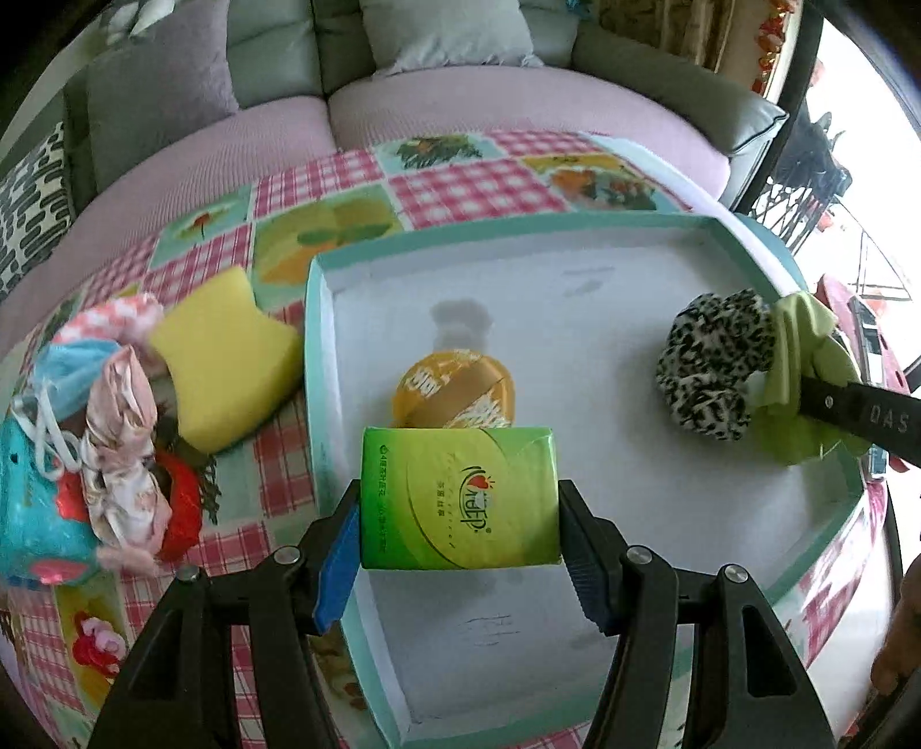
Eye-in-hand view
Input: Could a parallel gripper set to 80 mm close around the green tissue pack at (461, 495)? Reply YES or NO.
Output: YES
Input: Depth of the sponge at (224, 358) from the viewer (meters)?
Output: 0.141 m
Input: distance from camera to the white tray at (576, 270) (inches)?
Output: 7.8 in
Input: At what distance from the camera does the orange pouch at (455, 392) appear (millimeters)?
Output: 144 mm
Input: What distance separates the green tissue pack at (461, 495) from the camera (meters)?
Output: 0.104 m
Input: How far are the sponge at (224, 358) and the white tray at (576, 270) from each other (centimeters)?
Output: 20.2 cm
